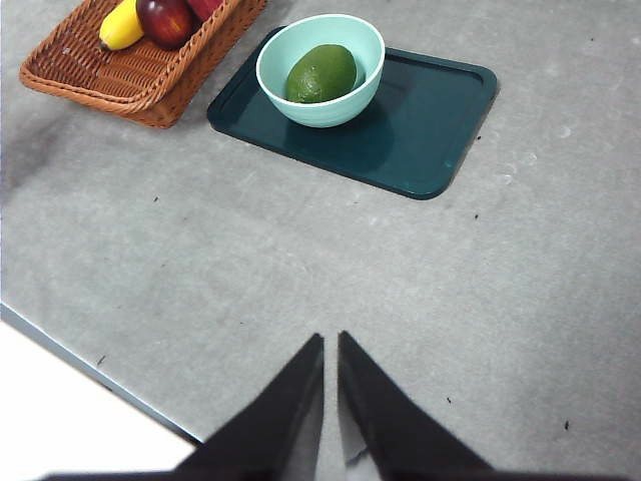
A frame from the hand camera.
1. what is distance of the dark-green avocado at 321,73 to the camera
Give it in metres.
Roughly 0.41 meters from the viewpoint.
2. How far away does pixel 81,117 sit from the point where this was shot (metres)?
The depth is 0.52 meters.
3. distance camera the teal bowl at 301,45
Give it in metres.
Depth: 0.45 meters.
4. How far off is pixel 343,140 from whoever took this picture (metres)?
Approximately 0.44 meters.
5. So how far away from us is pixel 470,340 in this picture (metres)?
That's 0.33 meters.
6. Range to pixel 88,216 (metres)?
Roughly 0.45 meters.
7. What's the distance from my viewpoint to pixel 398,157 (metres)?
That's 0.42 meters.
